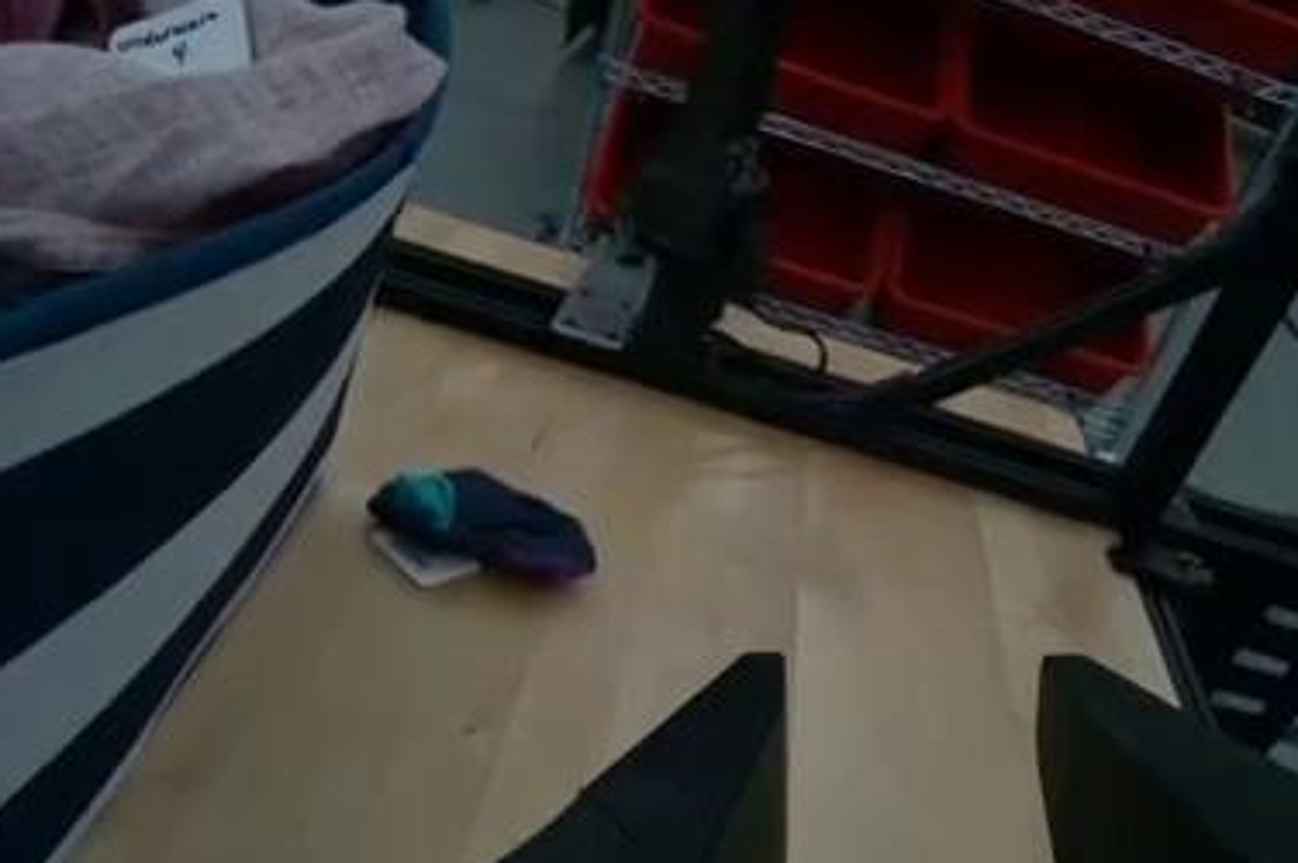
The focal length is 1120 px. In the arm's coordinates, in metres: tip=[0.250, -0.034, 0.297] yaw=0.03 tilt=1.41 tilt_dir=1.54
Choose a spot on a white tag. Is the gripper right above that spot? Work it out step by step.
White tag: at (191, 39)
Going straight down, the gripper lands: below the image
Error right in the image ~ -0.204 m
Error up in the image ~ 0.288 m
Image right, in the arm's axes = (cos(yaw), sin(yaw)) = (cos(0.03), sin(0.03)) = (1.000, 0.030)
Image up, in the arm's axes = (-sin(yaw), cos(yaw)) = (-0.030, 1.000)
Move = error right * image right + error up * image up = -0.204 * (1.000, 0.030) + 0.288 * (-0.030, 1.000) = (-0.213, 0.282) m
Target = tip + move = (0.250, -0.034) + (-0.213, 0.282) = (0.037, 0.248) m
Length of the move = sqrt((-0.213)**2 + 0.282**2) = 0.353 m
Lined up (within 0.02 m)? 0.353 >= 0.02, so no
